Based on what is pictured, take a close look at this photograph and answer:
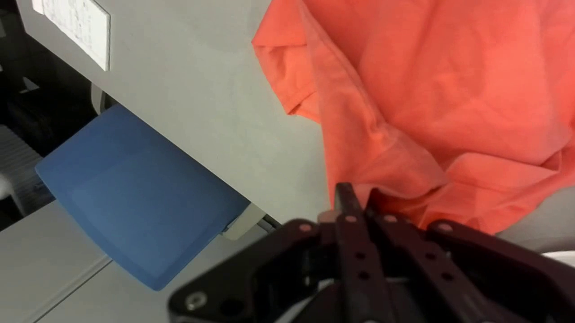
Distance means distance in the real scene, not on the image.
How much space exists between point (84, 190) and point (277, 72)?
0.65 m

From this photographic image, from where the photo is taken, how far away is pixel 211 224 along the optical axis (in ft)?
2.73

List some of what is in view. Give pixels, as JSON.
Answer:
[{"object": "sweat shirt", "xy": [449, 80]}]

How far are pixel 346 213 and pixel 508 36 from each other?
20.9 centimetres

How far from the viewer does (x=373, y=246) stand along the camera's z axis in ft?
0.34

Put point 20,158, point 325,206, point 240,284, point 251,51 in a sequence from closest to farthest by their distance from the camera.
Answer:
point 240,284
point 251,51
point 325,206
point 20,158

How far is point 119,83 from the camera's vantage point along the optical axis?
663 mm

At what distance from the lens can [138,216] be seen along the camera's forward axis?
81.5 centimetres

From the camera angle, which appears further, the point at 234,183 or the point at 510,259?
the point at 234,183

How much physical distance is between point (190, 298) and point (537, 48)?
0.914 ft

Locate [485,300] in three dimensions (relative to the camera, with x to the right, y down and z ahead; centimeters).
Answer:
(4.6, 3.2, 7.7)

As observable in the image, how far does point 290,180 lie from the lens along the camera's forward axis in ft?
1.75

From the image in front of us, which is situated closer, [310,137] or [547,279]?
[547,279]

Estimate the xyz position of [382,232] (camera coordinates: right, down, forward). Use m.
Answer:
(0.034, 0.025, 0.120)

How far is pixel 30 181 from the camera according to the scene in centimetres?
161.4

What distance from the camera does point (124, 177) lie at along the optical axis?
828 millimetres

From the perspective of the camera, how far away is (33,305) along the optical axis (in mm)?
1207

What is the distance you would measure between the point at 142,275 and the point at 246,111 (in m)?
0.53
